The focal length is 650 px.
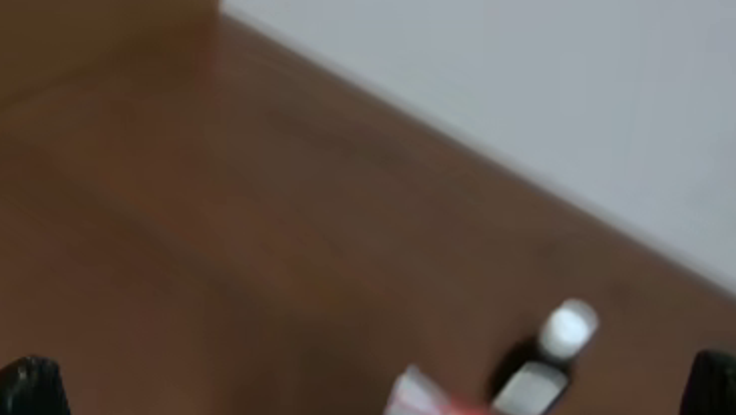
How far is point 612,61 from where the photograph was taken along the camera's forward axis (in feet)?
2.159

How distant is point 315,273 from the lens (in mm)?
598

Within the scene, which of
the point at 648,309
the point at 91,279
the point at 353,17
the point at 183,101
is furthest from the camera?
the point at 353,17

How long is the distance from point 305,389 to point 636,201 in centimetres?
43.5

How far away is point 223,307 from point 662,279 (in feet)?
1.554

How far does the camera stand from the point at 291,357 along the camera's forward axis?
529 mm

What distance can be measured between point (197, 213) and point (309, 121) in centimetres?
20.3

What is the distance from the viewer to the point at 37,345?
1.572 feet

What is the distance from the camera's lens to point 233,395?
494 mm

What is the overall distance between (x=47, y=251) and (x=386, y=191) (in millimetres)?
334

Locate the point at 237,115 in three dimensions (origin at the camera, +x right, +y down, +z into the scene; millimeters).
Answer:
(-148, -105, 731)

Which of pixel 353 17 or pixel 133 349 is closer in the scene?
pixel 133 349

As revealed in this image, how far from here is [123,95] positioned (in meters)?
0.702

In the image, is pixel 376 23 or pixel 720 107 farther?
pixel 376 23

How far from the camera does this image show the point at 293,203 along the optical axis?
654 mm

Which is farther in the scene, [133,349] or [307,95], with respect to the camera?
[307,95]

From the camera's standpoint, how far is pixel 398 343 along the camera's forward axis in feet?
1.857

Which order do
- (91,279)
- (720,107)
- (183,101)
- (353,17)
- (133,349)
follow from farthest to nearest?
(353,17), (183,101), (720,107), (91,279), (133,349)

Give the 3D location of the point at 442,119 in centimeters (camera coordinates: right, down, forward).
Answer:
(9.0, -10.9, 79.5)

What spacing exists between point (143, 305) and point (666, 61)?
534 mm

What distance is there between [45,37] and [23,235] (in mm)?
225

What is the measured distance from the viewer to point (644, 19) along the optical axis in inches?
24.47

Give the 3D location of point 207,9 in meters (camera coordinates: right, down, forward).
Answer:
(-0.217, -0.268, 0.859)
